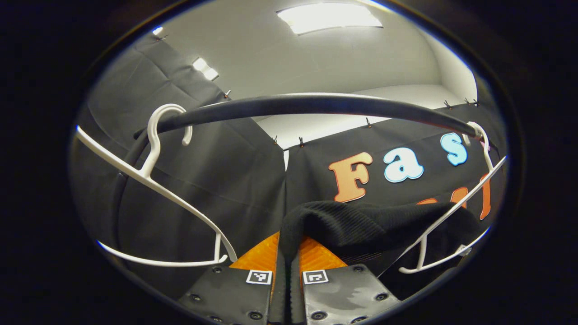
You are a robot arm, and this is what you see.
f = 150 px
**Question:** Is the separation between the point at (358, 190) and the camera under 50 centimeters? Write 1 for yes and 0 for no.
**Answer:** 0

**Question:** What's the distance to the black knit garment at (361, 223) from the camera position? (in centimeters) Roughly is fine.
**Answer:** About 12 centimeters.

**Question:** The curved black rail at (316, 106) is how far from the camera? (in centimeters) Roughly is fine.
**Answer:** About 10 centimeters.

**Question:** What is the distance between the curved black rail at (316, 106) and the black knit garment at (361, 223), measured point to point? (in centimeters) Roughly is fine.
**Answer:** About 13 centimeters.

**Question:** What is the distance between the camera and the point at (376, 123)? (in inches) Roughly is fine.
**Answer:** About 31 inches.

